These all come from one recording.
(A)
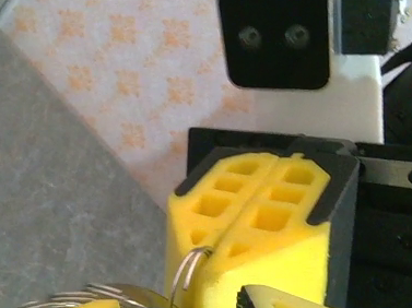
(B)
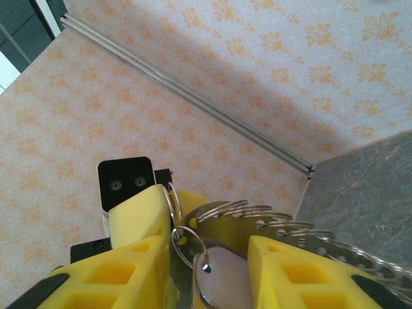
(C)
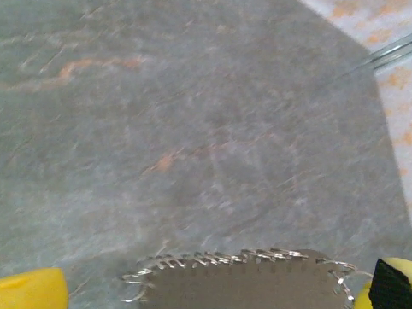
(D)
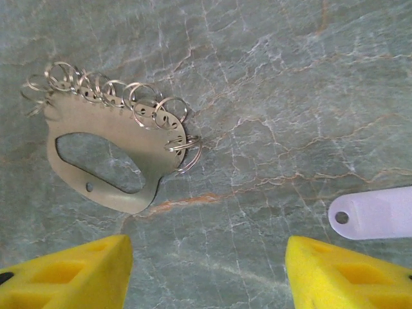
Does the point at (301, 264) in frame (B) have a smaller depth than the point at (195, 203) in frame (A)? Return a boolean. True
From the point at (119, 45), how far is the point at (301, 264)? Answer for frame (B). About 0.891 meters
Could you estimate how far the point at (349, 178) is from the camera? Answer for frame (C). About 0.529 meters
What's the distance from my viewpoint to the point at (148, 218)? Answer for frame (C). About 0.288 meters
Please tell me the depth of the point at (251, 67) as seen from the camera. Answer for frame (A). About 0.167 meters
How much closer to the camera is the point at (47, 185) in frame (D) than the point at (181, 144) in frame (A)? 0.536 meters
